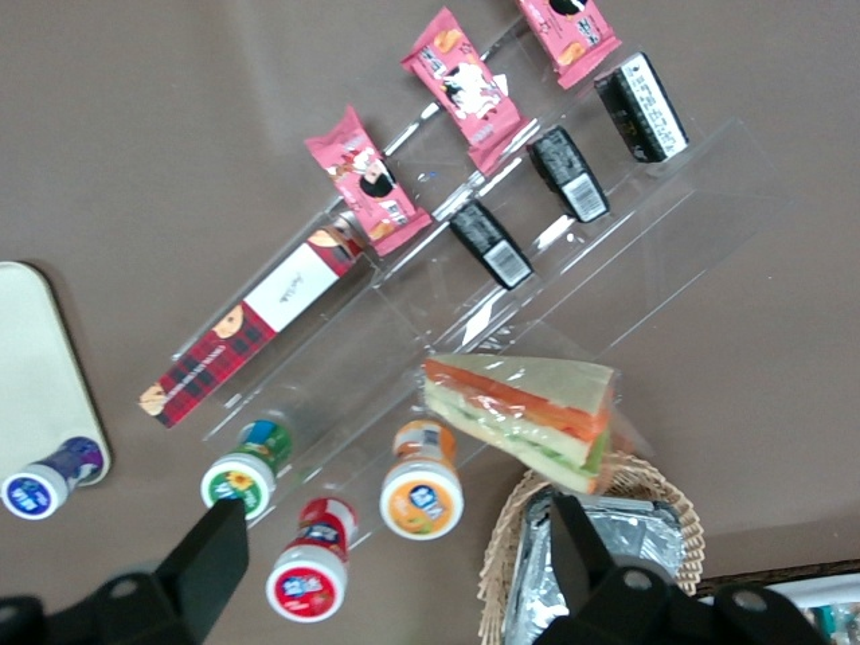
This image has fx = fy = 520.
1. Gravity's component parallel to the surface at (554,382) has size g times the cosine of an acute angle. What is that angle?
about 2°
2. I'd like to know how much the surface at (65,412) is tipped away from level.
about 1°
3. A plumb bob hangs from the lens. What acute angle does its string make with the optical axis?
about 15°
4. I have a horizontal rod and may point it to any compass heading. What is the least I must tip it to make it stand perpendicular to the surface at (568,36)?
about 87°
